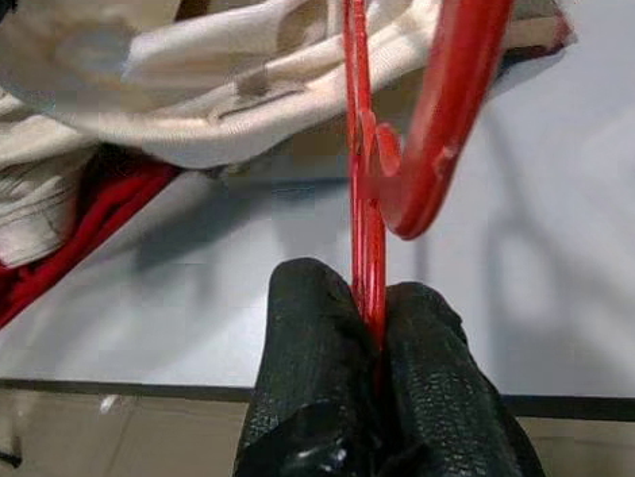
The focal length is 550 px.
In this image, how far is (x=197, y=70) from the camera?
0.719 ft

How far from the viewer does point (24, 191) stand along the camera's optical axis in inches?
13.68

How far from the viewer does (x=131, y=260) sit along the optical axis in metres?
0.310

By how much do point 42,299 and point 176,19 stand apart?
20.2 centimetres

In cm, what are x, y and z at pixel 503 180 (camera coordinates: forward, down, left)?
(21.6, -2.3, -7.4)

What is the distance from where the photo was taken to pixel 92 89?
8.05 inches

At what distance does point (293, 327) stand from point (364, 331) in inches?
0.39

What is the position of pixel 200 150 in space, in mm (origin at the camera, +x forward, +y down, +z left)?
(226, -36, 48)

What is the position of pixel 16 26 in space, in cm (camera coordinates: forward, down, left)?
(18.2, -7.1, 10.1)

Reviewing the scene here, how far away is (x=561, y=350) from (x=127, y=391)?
195 millimetres

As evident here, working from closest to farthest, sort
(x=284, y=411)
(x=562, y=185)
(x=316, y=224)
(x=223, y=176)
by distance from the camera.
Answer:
(x=284, y=411)
(x=562, y=185)
(x=316, y=224)
(x=223, y=176)

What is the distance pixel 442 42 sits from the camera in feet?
0.185

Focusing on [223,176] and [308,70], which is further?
[223,176]

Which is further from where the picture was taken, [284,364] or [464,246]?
[464,246]

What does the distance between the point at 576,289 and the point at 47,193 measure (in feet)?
1.038

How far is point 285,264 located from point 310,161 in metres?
0.192

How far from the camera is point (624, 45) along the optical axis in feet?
0.748

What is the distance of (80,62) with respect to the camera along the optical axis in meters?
0.200

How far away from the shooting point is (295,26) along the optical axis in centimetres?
23.2

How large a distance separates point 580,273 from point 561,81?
9.8 centimetres

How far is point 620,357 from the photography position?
0.516ft

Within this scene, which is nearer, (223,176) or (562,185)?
(562,185)

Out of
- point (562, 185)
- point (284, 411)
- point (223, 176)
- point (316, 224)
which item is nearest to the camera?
point (284, 411)
